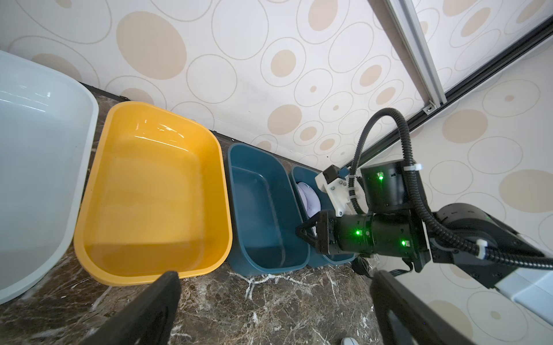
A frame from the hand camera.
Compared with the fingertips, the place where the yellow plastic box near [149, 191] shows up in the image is higher.
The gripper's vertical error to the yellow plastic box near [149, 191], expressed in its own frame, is 2.7 inches down.
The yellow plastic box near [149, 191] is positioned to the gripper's left.
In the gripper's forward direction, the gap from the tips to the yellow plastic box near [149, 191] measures 7.5 inches.
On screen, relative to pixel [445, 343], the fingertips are higher.
